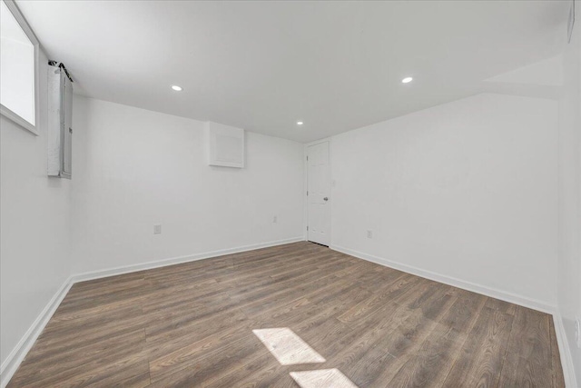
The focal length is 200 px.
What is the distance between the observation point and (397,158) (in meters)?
2.99

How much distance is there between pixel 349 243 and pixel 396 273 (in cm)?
100

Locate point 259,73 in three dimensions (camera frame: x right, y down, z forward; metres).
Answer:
(-0.30, -1.17, 1.92)

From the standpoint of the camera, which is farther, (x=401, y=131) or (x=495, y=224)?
(x=401, y=131)

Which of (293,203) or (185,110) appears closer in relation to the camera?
(185,110)

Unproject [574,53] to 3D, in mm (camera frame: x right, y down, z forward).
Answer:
(1751, -869, 1225)

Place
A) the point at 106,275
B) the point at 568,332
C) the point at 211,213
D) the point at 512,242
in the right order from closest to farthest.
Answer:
the point at 568,332, the point at 512,242, the point at 106,275, the point at 211,213

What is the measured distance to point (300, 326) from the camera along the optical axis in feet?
5.38

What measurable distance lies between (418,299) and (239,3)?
2948 millimetres

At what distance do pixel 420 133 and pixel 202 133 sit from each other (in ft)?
10.9

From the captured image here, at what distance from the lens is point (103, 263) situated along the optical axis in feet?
8.48

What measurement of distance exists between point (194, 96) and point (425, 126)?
3.03m

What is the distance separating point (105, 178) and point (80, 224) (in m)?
0.63

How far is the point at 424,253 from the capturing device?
105 inches

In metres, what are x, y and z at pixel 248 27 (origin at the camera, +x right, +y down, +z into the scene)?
(-0.30, -1.18, 1.40)

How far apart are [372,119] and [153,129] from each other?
3.31 meters

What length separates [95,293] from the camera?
2.17 m

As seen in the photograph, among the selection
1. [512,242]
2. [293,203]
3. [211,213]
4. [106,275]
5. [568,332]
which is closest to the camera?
[568,332]

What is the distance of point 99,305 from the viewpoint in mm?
1930

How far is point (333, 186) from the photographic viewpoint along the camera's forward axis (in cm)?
396

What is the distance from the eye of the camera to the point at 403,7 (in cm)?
123

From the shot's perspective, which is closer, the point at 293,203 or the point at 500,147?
the point at 500,147

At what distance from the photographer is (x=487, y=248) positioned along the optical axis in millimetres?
2172
